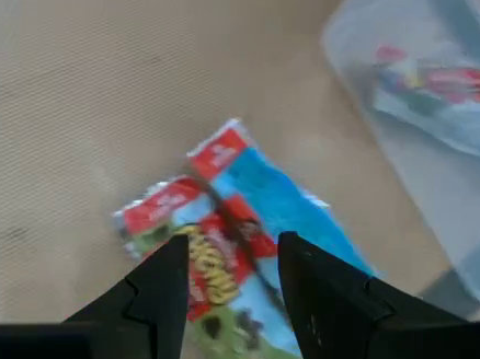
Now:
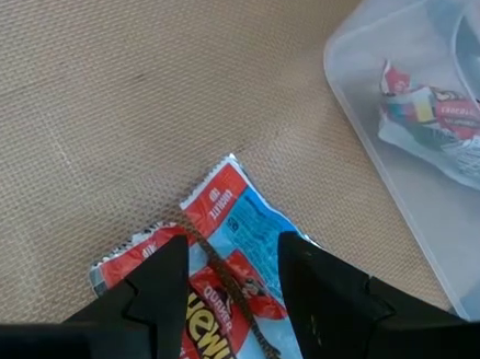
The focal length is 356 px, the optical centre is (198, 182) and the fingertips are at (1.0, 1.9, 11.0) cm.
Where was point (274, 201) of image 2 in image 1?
[275, 160]
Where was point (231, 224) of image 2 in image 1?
[233, 173]
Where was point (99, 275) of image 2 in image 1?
[121, 220]
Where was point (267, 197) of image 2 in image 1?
[269, 156]
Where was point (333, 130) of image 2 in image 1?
[332, 103]
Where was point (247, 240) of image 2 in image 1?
[248, 187]
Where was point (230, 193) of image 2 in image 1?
[233, 149]
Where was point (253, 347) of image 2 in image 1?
[255, 285]
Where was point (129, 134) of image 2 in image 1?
[144, 102]
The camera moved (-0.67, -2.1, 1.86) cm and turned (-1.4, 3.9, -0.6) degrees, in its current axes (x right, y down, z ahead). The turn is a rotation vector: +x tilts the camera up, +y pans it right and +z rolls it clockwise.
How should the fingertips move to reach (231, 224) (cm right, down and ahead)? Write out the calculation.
Match in image 1: (233, 173)
Lens distortion: small
Corrected for the turn = (233, 173) rotated by (1.4, -3.9, 0.6) degrees = (209, 165)
Disparity in y = 165 - 224 = -59 px
Pixels from centre = 165 - 182 = -17 px
Depth = (focal length * move down - pixels from centre * move ahead) / disparity = (356 * (-2.1) - (-17) * 1.86) / (-59) = (-747.6 - (-31.62)) / (-59) = -715.98 / (-59) = 12.1 cm
Right of the camera = (x - centre x) * depth / focal length = (231 - 198) * 12.1 / 356 = 1.1 cm
Down from the camera = (y - centre y) * depth / focal length = (224 - 182) * 12.1 / 356 = 1.4 cm
From the fingertips = (right, down, depth) - fingertips = (1.1, 1.4, 12.1) - (1.0, 1.9, 11.0) = (0.1, -0.5, 1.1) cm
Between the fingers? maybe
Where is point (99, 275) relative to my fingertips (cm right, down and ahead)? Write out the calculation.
Match in image 1: (121, 220)
Lens distortion: small
Corrected for the turn = (121, 220) rotated by (1.4, -3.9, 0.6) degrees = (95, 211)
Disparity in y = 211 - 275 = -64 px
Pixels from centre = 211 - 182 = 29 px
Depth = (focal length * move down - pixels from centre * move ahead) / disparity = (356 * (-2.1) - 29 * 1.86) / (-64) = (-747.6 - 53.94) / (-64) = -801.54 / (-64) = 12.5 cm
Right of the camera = (x - centre x) * depth / focal length = (99 - 198) * 12.5 / 356 = -3.5 cm
Down from the camera = (y - centre y) * depth / focal length = (275 - 182) * 12.5 / 356 = 3.3 cm
From the fingertips = (right, down, depth) - fingertips = (-3.5, 3.3, 12.5) - (1.0, 1.9, 11.0) = (-4.5, 1.4, 1.5) cm
Between the fingers? no
